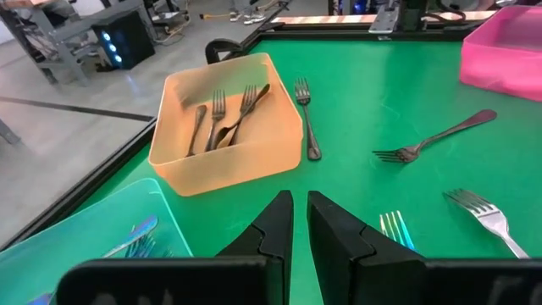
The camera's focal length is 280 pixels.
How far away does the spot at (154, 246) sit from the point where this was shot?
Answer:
About 28.8 centimeters
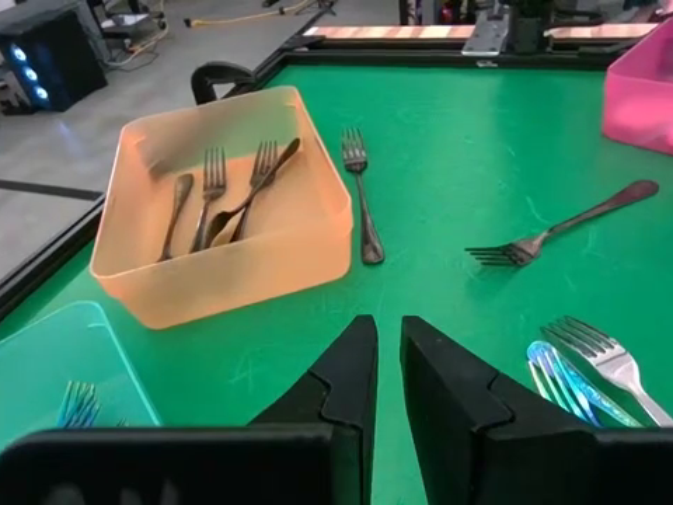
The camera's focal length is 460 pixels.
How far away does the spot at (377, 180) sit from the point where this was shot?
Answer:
About 45.5 centimeters
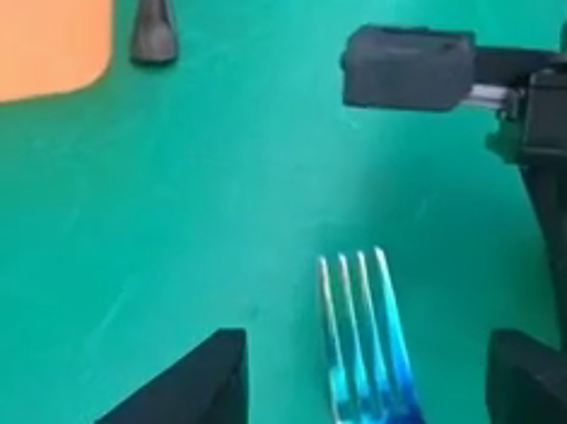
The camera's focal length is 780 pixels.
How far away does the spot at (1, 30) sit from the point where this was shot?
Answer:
About 26.2 centimeters
